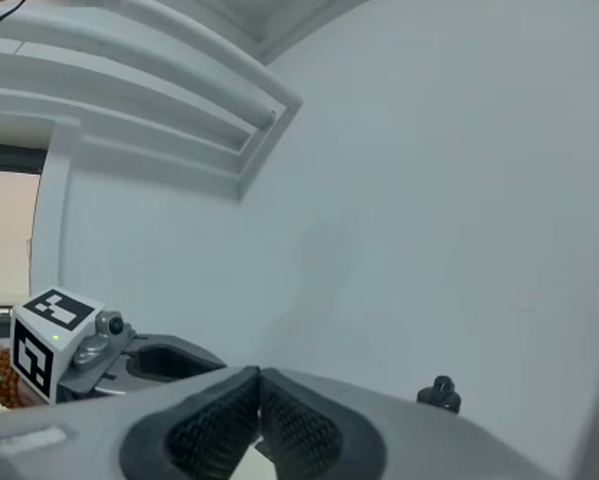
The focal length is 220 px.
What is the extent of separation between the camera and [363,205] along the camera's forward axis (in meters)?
0.885

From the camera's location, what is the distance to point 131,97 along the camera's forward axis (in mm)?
822

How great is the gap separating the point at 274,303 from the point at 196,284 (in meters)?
0.426

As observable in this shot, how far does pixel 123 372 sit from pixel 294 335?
967 millimetres

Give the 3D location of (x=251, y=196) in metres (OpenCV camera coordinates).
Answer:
(-0.284, -0.265, 1.282)

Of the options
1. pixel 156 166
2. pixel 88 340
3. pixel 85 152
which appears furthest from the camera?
pixel 156 166

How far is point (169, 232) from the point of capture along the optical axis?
3.146 ft

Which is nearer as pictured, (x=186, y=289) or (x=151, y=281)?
(x=151, y=281)

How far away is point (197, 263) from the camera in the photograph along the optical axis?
105.9 cm

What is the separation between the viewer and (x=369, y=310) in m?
0.820

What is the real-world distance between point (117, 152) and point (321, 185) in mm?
1000

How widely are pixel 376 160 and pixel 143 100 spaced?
1.184m

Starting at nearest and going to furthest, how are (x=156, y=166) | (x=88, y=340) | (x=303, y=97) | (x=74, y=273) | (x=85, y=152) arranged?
1. (x=88, y=340)
2. (x=74, y=273)
3. (x=85, y=152)
4. (x=156, y=166)
5. (x=303, y=97)

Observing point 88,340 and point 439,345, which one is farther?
point 439,345

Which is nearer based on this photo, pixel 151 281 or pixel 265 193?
pixel 151 281

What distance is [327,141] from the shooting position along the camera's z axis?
3.295 ft

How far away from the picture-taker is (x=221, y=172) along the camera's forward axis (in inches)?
50.00

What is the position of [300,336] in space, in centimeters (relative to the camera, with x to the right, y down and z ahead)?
(1.4, 45.9, 98.4)

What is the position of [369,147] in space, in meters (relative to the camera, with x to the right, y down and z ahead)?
(0.295, -0.380, 0.885)

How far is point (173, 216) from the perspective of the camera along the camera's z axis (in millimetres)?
991

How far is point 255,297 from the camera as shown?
118.0 centimetres

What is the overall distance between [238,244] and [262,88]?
869 millimetres

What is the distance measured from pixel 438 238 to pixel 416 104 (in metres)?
0.524
